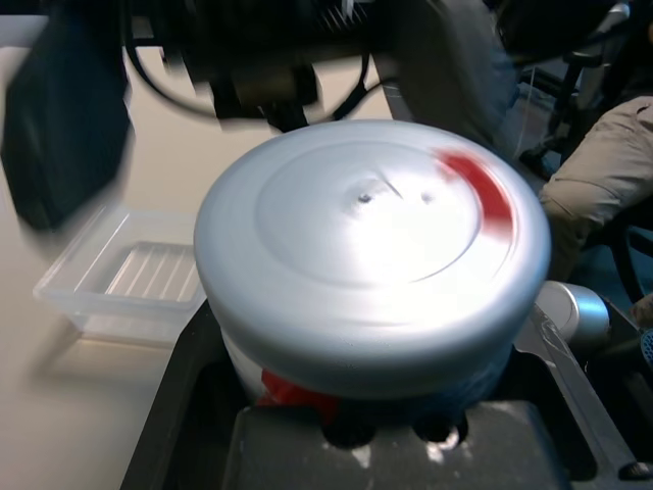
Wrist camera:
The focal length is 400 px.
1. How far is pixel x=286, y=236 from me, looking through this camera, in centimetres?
7.1 centimetres
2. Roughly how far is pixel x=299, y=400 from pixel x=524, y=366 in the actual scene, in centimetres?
4.6 centimetres
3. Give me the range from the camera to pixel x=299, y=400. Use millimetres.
67 millimetres
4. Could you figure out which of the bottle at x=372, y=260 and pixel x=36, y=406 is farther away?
pixel x=36, y=406
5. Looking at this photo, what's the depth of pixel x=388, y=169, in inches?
3.1 inches
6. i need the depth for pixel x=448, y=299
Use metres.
0.062 metres
